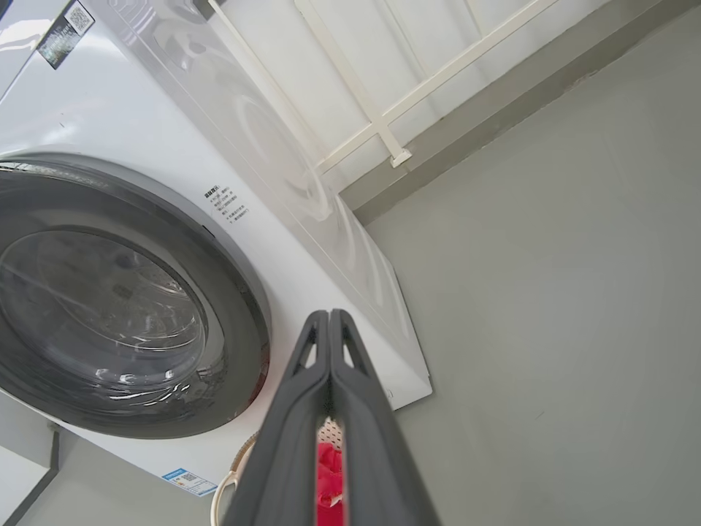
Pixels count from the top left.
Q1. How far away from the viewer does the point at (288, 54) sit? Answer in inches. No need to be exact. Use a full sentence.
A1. The point at (288, 54) has a depth from the camera of 49 inches.

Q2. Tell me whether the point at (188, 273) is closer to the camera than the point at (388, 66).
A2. Yes

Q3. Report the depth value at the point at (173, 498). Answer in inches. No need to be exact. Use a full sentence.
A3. The distance between the camera and the point at (173, 498) comes out to 34 inches.

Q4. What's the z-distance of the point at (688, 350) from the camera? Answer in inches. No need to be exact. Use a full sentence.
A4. The range from the camera to the point at (688, 350) is 19 inches.

